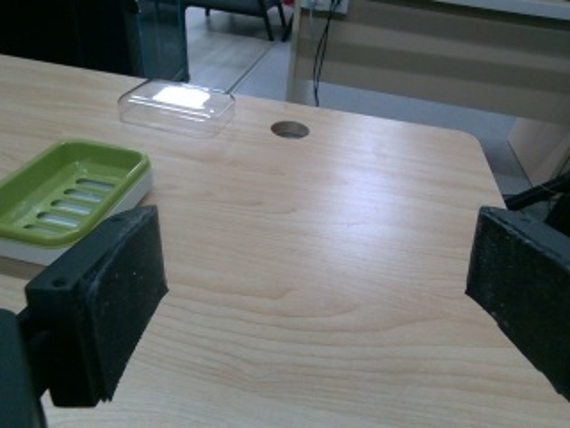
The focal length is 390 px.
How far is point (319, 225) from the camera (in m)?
0.352
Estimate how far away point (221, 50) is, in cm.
279.5
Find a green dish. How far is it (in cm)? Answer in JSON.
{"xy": [56, 200], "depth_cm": 32.8}
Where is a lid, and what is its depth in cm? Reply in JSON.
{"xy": [177, 106], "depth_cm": 45.6}
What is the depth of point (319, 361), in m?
0.246
